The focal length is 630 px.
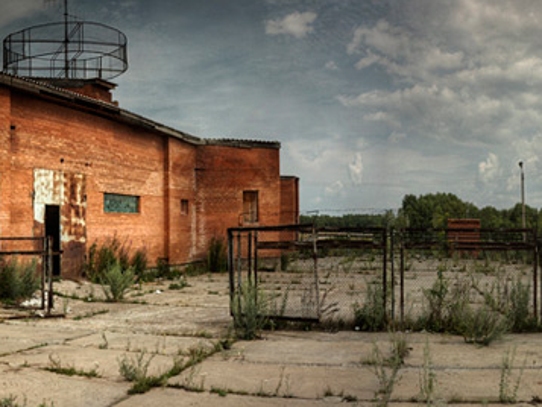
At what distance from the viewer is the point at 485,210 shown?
48410mm

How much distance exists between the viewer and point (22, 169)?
15186 mm

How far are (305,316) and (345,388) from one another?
147 inches

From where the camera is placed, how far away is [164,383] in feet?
21.0

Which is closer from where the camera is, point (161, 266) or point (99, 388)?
point (99, 388)

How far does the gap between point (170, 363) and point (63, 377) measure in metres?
1.21

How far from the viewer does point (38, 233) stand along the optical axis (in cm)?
1557

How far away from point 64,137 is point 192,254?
29.6ft

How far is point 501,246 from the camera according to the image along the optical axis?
937 cm

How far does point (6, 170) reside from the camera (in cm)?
1457

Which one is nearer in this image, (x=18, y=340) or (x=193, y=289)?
(x=18, y=340)

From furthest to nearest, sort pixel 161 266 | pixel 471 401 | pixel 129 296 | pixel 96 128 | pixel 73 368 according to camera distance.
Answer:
pixel 161 266, pixel 96 128, pixel 129 296, pixel 73 368, pixel 471 401

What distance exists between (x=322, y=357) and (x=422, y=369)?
127 cm

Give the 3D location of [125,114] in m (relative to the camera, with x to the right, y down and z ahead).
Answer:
(-4.59, -2.80, 19.45)

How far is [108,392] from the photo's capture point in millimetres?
6181

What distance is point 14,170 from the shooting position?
15.0 metres

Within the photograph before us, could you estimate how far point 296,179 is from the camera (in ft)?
118

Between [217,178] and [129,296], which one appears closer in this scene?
[129,296]

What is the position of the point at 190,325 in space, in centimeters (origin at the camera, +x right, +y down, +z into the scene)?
(-134, 202, 1047)

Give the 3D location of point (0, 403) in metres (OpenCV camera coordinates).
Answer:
(-2.51, 1.85, 5.86)

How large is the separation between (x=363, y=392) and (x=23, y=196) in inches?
457

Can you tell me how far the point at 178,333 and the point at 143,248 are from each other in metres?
11.8

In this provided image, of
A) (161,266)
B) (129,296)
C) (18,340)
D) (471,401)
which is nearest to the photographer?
(471,401)
